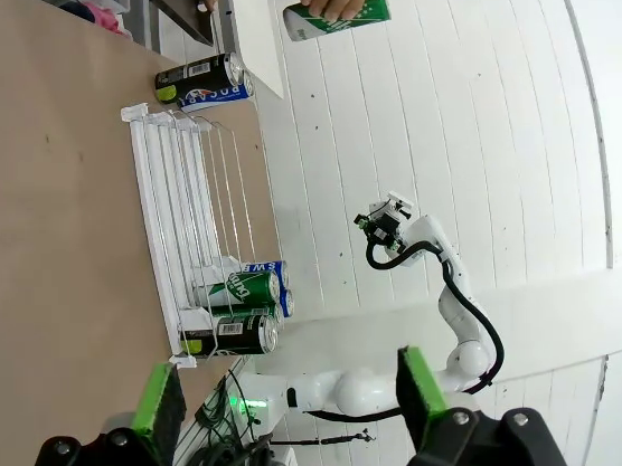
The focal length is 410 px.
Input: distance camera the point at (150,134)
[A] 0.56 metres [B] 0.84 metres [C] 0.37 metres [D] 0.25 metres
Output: [A] 0.56 metres
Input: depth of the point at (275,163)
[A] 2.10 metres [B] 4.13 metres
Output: [A] 2.10 metres
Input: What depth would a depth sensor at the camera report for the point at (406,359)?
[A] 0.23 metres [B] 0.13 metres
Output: [B] 0.13 metres
